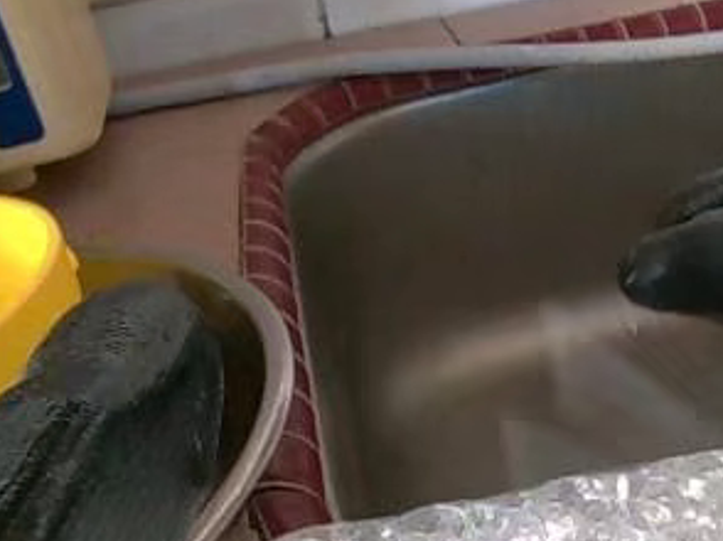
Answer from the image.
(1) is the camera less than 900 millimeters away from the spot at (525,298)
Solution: yes
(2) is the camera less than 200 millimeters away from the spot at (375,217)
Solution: no
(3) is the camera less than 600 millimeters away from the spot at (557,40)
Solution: yes
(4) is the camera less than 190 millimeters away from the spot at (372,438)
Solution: no
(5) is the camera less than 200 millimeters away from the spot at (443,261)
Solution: no
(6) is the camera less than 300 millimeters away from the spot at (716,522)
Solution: yes
